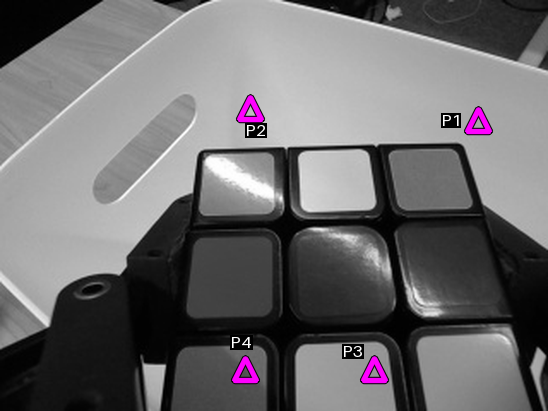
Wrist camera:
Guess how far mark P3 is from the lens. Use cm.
6.1 centimetres

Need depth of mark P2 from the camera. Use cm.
26.1 centimetres

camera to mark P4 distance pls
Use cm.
6.3 centimetres

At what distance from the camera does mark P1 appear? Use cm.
18.1 centimetres

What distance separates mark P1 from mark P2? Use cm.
14.5 centimetres

